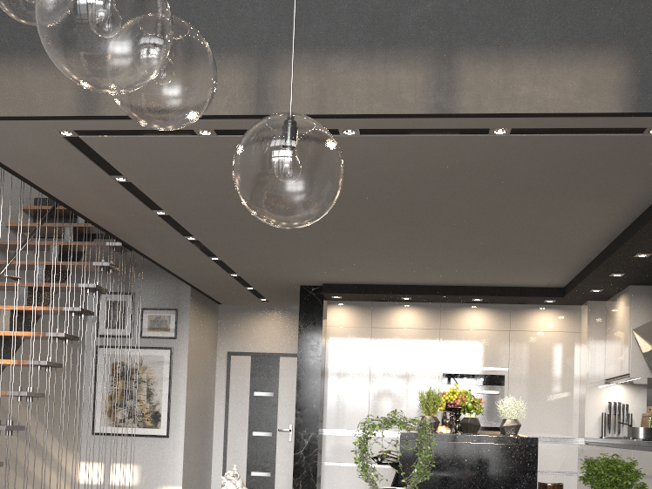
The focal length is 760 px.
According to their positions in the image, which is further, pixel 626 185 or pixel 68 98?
pixel 626 185

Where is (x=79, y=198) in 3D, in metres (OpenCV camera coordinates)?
(-1.66, -0.30, 5.32)

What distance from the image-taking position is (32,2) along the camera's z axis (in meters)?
1.82

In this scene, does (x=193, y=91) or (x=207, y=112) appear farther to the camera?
(x=207, y=112)

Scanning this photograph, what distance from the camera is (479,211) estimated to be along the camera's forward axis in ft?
17.2

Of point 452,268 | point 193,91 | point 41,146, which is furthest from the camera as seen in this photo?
point 452,268

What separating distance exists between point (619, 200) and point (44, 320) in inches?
215

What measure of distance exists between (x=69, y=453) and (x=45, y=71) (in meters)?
5.17

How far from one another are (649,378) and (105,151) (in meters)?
5.11

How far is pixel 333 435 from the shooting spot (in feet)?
26.4

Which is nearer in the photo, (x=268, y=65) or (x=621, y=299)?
(x=268, y=65)

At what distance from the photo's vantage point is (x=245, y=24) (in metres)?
3.94

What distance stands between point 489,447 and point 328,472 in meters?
3.48

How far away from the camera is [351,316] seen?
833 centimetres

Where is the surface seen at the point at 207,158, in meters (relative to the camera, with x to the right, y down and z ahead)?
(-0.66, -0.47, 4.45)

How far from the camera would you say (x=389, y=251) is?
6.47 metres

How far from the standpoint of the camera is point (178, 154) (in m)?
4.41

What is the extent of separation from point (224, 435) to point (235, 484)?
6079mm

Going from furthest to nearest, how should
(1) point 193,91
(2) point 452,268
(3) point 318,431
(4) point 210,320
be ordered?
1. (4) point 210,320
2. (3) point 318,431
3. (2) point 452,268
4. (1) point 193,91

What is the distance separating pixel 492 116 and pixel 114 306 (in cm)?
585

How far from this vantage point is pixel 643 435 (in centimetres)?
624

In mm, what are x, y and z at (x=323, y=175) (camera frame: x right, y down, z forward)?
(-4, -136, 1609)

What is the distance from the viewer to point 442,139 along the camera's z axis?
402cm
